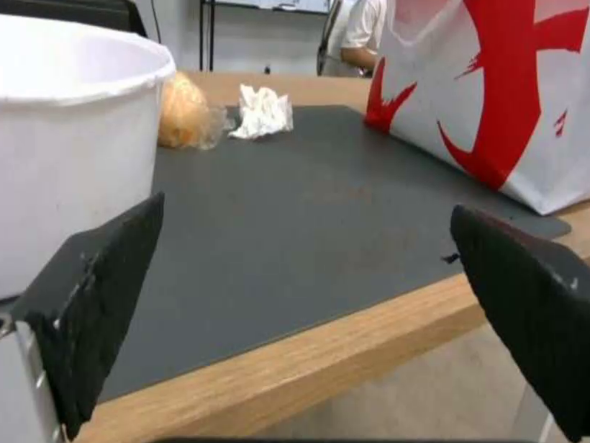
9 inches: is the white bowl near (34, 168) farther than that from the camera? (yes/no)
No
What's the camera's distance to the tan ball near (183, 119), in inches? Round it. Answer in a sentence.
It's 15 inches away.
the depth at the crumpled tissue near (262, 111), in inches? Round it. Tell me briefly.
18 inches from the camera.
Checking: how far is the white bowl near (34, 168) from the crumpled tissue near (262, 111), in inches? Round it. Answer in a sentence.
That's roughly 12 inches.
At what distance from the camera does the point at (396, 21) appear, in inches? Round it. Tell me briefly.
About 17 inches.
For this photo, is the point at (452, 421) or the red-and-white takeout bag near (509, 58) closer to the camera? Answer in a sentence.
The nearer one is the red-and-white takeout bag near (509, 58).
